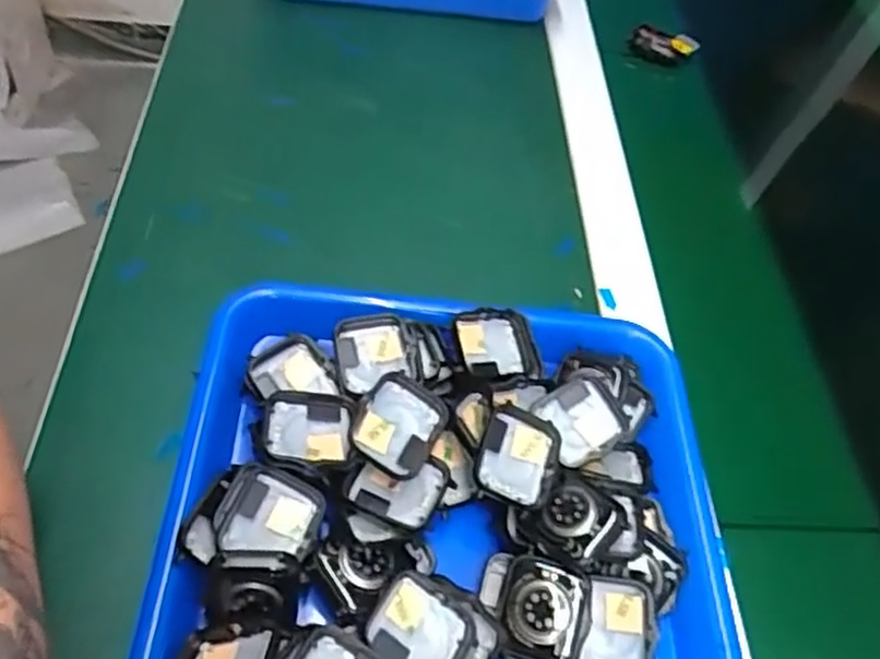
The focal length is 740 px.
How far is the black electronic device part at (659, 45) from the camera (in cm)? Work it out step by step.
Edge pixels: (628, 37), (695, 56)
True span ~ 5.9 cm
Span in the image = sqrt((695 - 628)**2 + (56 - 37)**2) = 70 px
Distance = focal length * true span / span in the image = 740 * 5.9 / 70 = 62.4 cm
